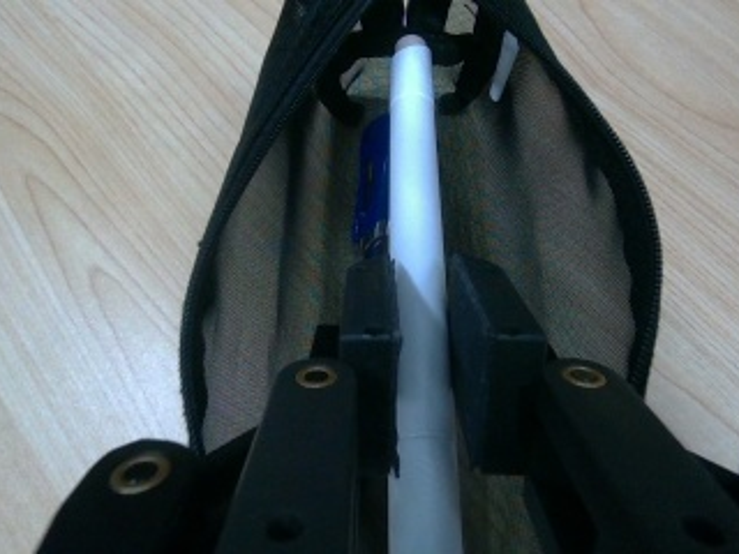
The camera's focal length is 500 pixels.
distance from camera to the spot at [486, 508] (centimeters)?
I'd estimate 14.6 cm.

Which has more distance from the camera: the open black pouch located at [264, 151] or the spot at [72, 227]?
The spot at [72, 227] sits farther back.

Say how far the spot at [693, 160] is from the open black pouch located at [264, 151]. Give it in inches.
I'd say 6.6 in.

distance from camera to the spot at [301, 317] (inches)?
Somewhere near 6.7 in.

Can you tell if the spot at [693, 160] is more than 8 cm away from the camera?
Yes

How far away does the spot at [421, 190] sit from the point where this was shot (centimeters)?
About 12.6 cm.

